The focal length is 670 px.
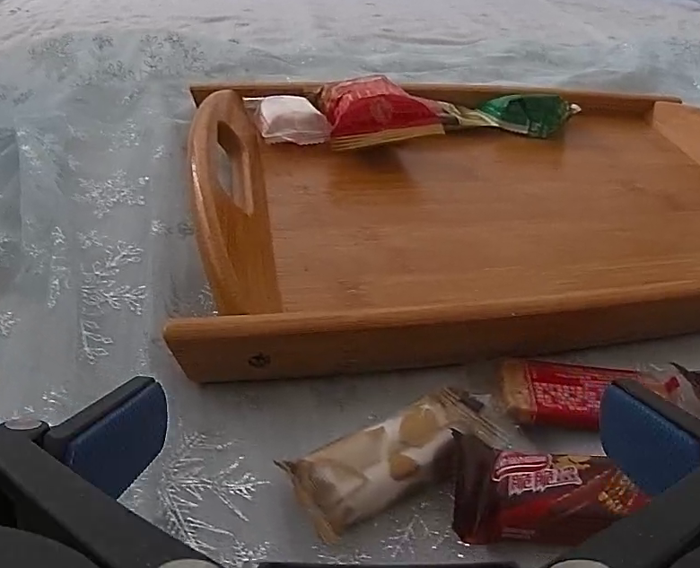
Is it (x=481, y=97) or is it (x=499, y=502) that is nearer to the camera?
(x=499, y=502)

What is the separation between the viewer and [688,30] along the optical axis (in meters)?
0.931

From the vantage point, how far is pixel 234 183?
1.086 ft

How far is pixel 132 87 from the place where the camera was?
0.435 metres

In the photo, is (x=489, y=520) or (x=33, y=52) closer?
(x=489, y=520)

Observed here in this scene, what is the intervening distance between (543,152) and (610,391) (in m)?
0.297

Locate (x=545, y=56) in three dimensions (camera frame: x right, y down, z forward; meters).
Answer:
(0.180, -0.209, 0.578)

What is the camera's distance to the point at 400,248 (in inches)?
11.84

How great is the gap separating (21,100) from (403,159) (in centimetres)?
23.8

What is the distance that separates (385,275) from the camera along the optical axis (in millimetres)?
284

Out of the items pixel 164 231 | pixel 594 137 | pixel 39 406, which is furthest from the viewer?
pixel 594 137

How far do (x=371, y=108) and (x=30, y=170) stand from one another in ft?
0.604

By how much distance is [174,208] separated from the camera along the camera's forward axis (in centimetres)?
31.6

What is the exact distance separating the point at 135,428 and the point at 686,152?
42.1 cm

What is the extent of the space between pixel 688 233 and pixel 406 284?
16.8cm

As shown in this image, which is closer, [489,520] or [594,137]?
[489,520]

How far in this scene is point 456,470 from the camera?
193 millimetres

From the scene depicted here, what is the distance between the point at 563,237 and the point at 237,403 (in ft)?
0.597

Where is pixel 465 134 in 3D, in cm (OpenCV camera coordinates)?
(7.3, -9.4, 41.3)

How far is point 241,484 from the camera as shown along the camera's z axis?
19.4cm

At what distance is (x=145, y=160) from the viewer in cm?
35.6

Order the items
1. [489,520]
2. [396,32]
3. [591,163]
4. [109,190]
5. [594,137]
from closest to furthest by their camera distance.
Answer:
1. [489,520]
2. [109,190]
3. [591,163]
4. [594,137]
5. [396,32]

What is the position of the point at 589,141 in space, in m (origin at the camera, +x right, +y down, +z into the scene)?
(0.161, -0.095, 0.425)
